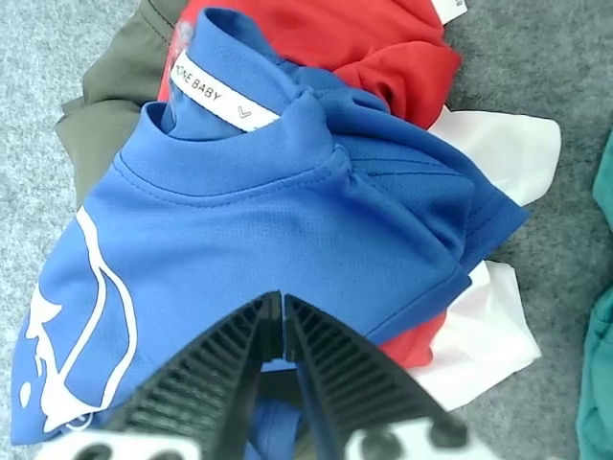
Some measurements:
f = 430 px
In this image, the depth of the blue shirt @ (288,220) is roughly 6.0 in.
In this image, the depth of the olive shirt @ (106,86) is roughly 8.4 in.
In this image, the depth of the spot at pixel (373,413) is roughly 3.2 in.
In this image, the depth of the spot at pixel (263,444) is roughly 7.1 in.
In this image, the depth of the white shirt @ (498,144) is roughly 7.9 in.
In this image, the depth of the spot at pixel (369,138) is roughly 6.3 in.
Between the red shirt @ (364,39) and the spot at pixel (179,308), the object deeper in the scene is the red shirt @ (364,39).
